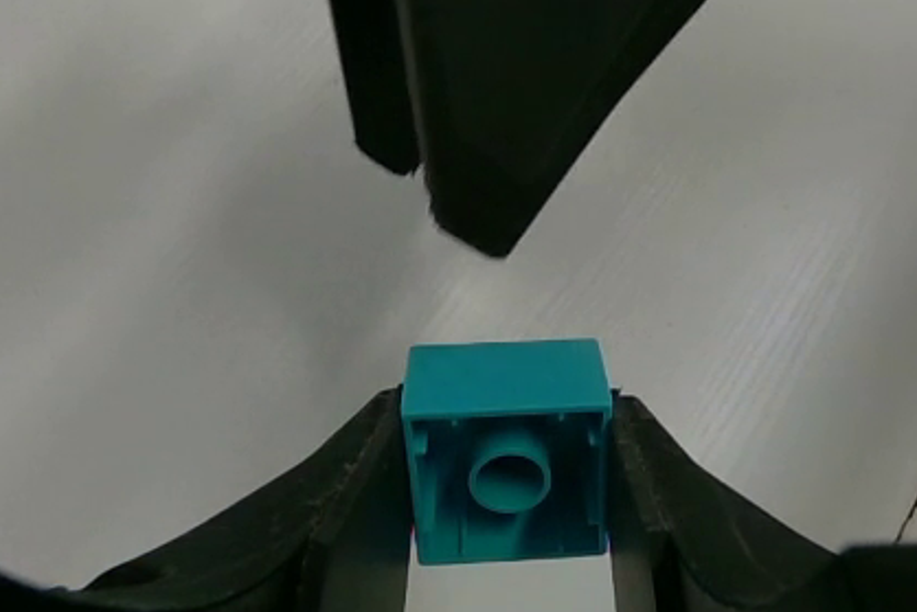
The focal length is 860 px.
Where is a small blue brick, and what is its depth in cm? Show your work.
Pixel: (505, 422)
Endpoints: (504, 342), (511, 557)
Span in the image = √((511 - 504)² + (557 - 342)²) = 215 px
True span ≈ 3.5 cm
Distance = focal length × true span / span in the image = 860 × 3.5 / 215 = 14.0 cm
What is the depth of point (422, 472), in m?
0.133
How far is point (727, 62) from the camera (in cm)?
40.8
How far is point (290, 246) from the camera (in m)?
0.341
